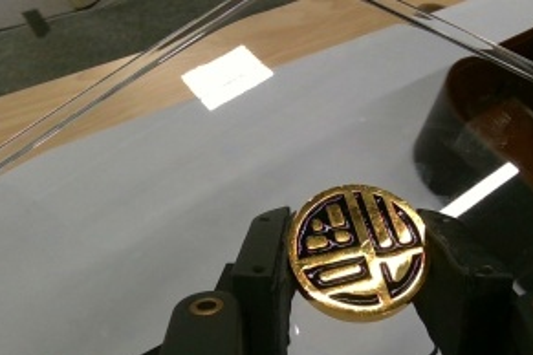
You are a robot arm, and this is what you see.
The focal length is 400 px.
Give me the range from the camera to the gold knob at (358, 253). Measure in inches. 3.4 in
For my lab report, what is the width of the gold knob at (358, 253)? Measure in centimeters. 3.0 cm
